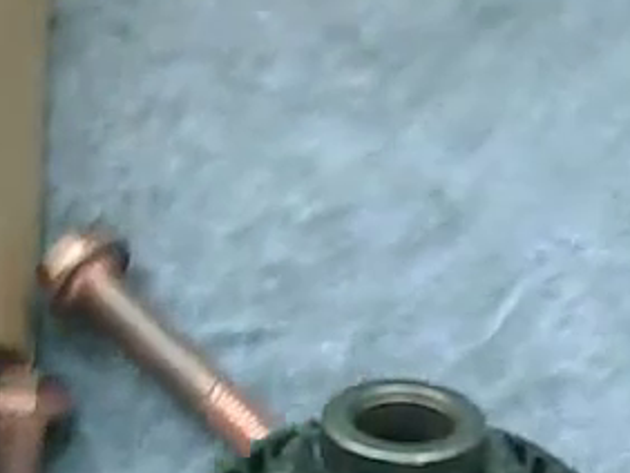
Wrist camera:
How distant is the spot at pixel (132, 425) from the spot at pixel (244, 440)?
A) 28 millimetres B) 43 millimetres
A
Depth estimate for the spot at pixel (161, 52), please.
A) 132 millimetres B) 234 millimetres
B
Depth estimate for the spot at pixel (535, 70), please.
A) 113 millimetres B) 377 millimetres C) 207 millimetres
C
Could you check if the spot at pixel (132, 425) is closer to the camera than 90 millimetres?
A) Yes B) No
B
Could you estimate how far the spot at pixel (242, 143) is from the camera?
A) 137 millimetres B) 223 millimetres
B
